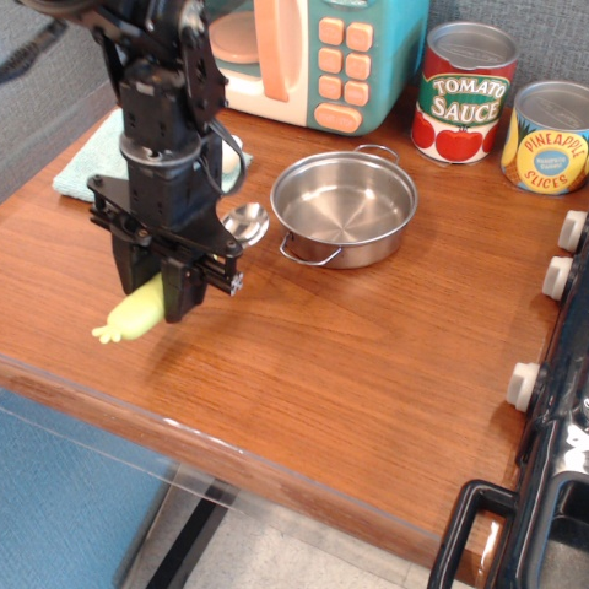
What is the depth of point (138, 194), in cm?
38.6
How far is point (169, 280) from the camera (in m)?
0.408
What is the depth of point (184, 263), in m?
0.396
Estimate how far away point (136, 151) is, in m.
0.361
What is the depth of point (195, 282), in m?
0.410
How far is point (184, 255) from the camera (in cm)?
40.0
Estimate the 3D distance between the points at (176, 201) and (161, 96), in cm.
6.0
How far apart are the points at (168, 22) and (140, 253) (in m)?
0.157
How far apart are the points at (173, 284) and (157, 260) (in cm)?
4.4
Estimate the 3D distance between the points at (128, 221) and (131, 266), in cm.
2.7
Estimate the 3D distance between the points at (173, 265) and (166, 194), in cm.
4.2
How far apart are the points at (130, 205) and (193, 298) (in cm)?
7.0
